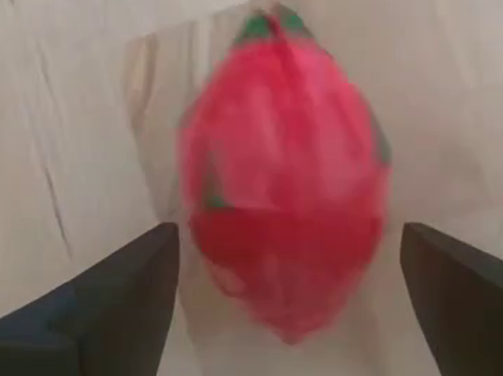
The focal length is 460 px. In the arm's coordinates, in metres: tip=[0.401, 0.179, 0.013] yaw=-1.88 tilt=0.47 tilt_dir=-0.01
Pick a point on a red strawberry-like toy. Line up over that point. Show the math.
Red strawberry-like toy: pixel (283, 171)
Where the gripper would land: (300, 237)
Error right in the picture ≈ -0.002 m
Error up in the picture ≈ 0.014 m
Picture right, in the arm's axes = (cos(yaw), sin(yaw)) = (cos(-1.88), sin(-1.88)) = (-0.304, -0.953)
Picture up, in the arm's axes = (-sin(yaw), cos(yaw)) = (0.953, -0.304)
Move = error right · picture right + error up · picture up = -0.002 · (-0.304, -0.953) + 0.014 · (0.953, -0.304) = (0.014, -0.002) m
Target = tip + move = (0.401, 0.179) + (0.014, -0.002) = (0.415, 0.177) m
Length of the move = √(0.014² + (-0.002)²) = 0.014 m
Lined up before the move (within 0.02 m)? 0.014 < 0.02, so yes
